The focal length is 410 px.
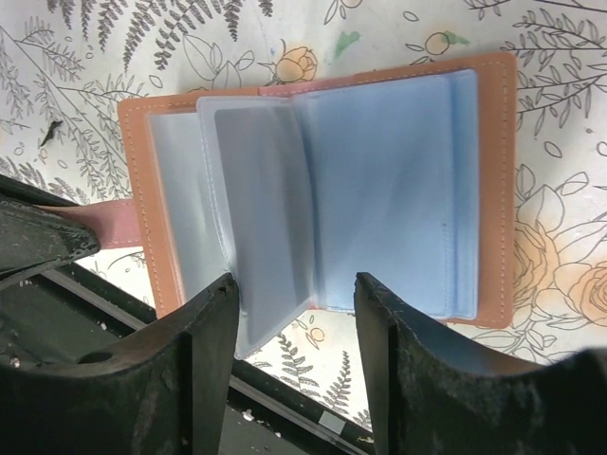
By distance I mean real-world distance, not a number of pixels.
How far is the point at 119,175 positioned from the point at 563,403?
23.7cm

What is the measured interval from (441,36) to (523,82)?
34 millimetres

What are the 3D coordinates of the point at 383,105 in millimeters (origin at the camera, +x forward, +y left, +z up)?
(157, -30, 46)

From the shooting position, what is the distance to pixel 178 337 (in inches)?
3.37

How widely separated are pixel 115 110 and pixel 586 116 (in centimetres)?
21.6

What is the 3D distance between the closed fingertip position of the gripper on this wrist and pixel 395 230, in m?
0.046

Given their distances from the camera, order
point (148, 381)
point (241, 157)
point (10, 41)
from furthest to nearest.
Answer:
point (10, 41) > point (241, 157) > point (148, 381)

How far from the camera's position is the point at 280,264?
0.163 metres

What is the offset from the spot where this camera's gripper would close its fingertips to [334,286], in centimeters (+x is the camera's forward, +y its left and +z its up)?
(3.3, -1.6, -0.6)

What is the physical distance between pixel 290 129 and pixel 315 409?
154mm

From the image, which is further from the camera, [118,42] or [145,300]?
[145,300]

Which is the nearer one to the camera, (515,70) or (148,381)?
(148,381)

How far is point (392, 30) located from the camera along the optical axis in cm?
15.9

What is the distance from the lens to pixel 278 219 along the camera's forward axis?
6.31 inches

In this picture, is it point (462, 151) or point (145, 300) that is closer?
point (462, 151)

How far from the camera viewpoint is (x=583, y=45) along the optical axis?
0.451 ft

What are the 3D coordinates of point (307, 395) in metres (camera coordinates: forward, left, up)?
(0.217, -0.002, -0.090)

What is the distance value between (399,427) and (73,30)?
0.245 metres

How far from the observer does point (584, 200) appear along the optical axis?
0.148 meters

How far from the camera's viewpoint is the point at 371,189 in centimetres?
16.5

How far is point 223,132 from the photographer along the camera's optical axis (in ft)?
0.450

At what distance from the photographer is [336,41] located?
16.8cm

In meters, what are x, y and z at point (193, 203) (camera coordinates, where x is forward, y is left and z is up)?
(0.172, 0.047, 0.010)

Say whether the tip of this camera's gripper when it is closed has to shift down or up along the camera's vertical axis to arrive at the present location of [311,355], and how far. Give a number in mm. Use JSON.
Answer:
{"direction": "down", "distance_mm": 46}

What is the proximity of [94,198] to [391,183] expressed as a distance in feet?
0.587

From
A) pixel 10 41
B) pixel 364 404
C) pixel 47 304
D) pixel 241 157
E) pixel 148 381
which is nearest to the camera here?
pixel 148 381

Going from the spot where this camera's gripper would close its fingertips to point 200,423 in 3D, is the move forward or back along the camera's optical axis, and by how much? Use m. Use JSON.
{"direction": "back", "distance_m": 0.057}
